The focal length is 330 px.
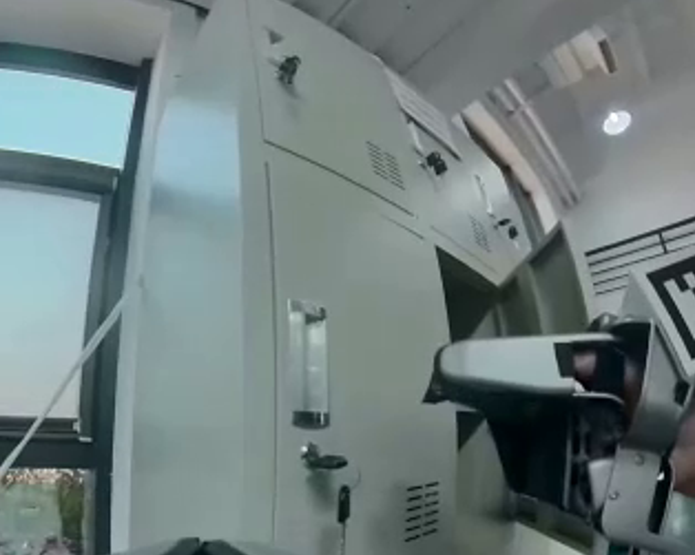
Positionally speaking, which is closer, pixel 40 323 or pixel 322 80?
pixel 322 80

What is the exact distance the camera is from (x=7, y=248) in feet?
2.08

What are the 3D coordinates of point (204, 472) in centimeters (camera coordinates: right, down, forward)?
(-11.5, 16.8, 23.8)

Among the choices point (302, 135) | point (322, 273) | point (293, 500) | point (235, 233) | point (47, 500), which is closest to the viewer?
point (293, 500)

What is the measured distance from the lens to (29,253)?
2.220ft

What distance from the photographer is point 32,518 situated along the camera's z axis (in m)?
0.42

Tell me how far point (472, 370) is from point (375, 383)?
0.492ft

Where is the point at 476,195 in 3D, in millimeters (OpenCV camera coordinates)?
(291, -185, 813)

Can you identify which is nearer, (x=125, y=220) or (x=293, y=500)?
(x=293, y=500)

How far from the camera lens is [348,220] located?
0.40 m

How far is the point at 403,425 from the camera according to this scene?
0.35m

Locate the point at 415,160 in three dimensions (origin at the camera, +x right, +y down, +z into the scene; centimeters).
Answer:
(12.0, -19.9, 62.1)

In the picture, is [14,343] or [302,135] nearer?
[302,135]

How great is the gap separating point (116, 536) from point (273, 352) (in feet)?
2.36

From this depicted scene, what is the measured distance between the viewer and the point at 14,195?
70.1 cm

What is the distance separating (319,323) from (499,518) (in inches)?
20.22

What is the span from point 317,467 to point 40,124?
1.37 meters

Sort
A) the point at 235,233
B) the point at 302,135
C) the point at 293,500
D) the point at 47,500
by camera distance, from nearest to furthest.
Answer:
the point at 293,500
the point at 235,233
the point at 302,135
the point at 47,500

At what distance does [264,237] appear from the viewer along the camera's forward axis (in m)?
0.30

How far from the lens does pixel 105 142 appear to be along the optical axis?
3.254ft

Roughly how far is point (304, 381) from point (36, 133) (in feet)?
4.18

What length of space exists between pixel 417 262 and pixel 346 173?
0.14 metres

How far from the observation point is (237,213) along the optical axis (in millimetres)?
295
